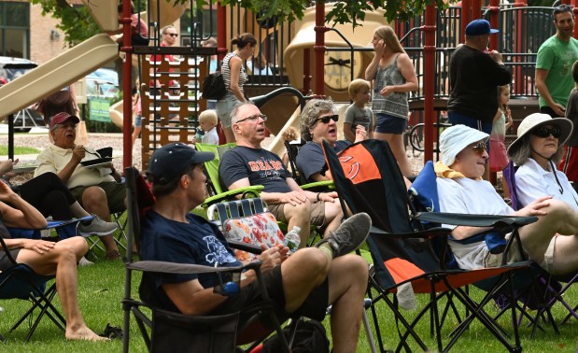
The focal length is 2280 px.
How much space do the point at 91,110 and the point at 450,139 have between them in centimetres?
4297

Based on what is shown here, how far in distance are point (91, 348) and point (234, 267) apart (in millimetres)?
3056

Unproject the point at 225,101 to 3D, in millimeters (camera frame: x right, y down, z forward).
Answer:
(-674, -798, 24202)

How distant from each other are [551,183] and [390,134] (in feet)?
28.4

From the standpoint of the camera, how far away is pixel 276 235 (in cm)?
1201

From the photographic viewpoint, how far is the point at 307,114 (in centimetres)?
1676

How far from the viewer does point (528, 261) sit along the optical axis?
1145 cm

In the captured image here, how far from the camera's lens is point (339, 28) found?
3453 cm

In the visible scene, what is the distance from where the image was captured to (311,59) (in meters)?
32.4

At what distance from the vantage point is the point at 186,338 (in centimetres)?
895

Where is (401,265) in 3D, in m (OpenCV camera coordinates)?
(0.56, 0.44, 11.26)

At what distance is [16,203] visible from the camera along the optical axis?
42.9 ft

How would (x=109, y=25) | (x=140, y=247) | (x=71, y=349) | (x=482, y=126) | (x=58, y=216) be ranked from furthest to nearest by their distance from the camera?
1. (x=109, y=25)
2. (x=482, y=126)
3. (x=58, y=216)
4. (x=71, y=349)
5. (x=140, y=247)

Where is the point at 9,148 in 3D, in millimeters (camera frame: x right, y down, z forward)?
(-2924, -288, 23870)

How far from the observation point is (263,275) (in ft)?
30.9

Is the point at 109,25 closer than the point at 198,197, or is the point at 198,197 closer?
the point at 198,197

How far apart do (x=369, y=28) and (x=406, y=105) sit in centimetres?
1234

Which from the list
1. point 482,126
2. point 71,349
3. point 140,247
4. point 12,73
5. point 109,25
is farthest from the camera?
point 12,73

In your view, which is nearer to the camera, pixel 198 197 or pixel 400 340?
pixel 198 197

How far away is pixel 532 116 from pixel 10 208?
10.3 ft

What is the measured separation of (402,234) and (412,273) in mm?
197

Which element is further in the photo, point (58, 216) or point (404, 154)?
point (404, 154)

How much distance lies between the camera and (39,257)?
12.1m
